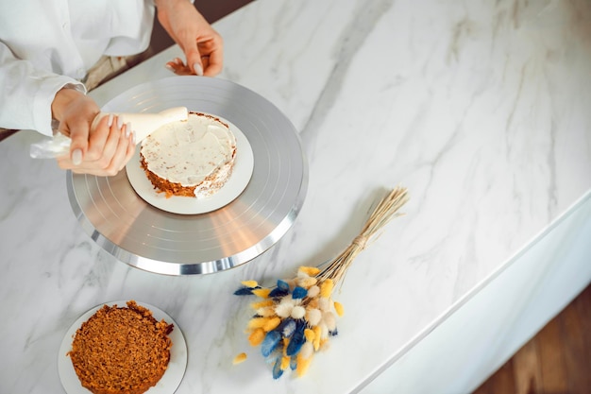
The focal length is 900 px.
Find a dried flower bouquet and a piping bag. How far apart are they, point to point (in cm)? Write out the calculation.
Dried flower bouquet: at (308, 300), depth ≈ 110.2 cm
Piping bag: at (136, 122), depth ≈ 110.9 cm
Gap in the image plane ≈ 30.3 cm
Depth gap = 110.9 - 110.2 = 0.7 cm
Straight-line distance = √(gap in the image plane² + depth gap²) = √(30.3² + 0.7²) = 30.3 cm
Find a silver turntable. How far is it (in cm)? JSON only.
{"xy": [212, 228], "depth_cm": 111.0}
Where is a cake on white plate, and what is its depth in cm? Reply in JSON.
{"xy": [190, 156], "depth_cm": 113.7}
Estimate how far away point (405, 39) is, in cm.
144.6
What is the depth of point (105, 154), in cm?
105.4
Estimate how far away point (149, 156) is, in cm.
112.9
